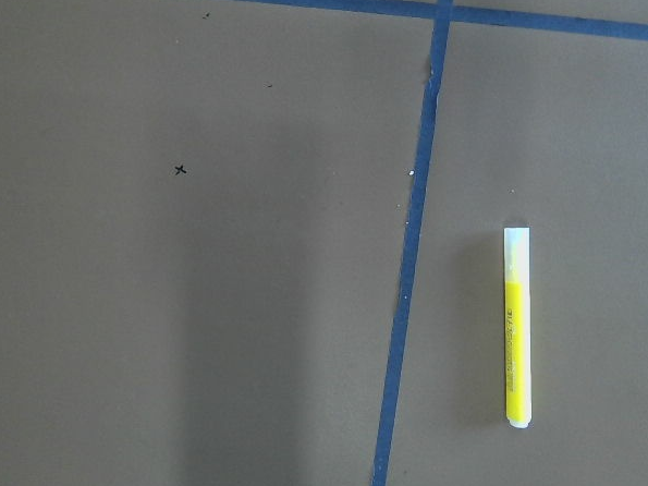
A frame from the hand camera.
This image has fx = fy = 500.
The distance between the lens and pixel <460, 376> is 34.5 centimeters.
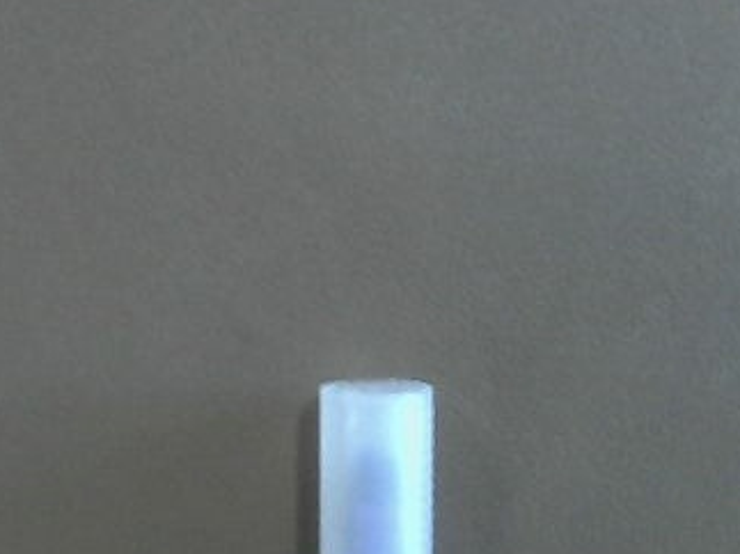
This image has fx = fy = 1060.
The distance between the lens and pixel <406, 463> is 14.9 centimeters.
